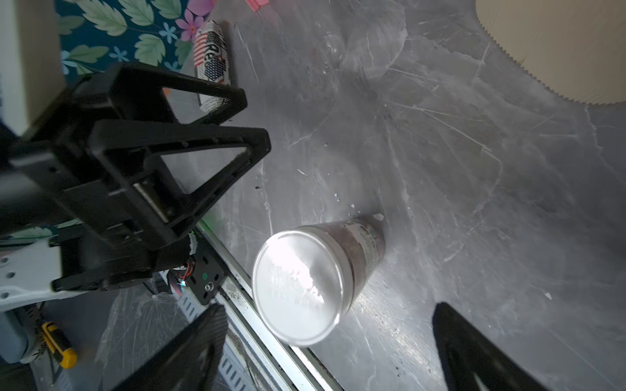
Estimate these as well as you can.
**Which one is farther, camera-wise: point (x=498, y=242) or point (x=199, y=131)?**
point (x=498, y=242)

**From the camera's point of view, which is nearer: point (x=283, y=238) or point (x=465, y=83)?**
point (x=283, y=238)

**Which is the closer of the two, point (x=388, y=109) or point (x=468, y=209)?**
point (x=468, y=209)

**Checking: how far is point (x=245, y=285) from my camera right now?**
34.5 centimetres

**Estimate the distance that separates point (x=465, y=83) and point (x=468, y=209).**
13.8 centimetres

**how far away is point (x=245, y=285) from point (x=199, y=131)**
28.5 centimetres

